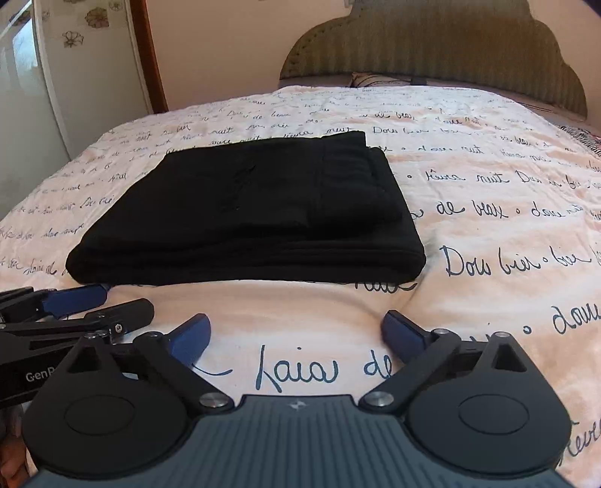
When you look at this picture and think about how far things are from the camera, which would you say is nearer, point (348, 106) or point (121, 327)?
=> point (121, 327)
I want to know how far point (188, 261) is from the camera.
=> roughly 172mm
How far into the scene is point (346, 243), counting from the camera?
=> roughly 166mm
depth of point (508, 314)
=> roughly 121mm
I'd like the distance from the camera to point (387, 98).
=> roughly 529mm
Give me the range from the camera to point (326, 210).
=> roughly 183mm
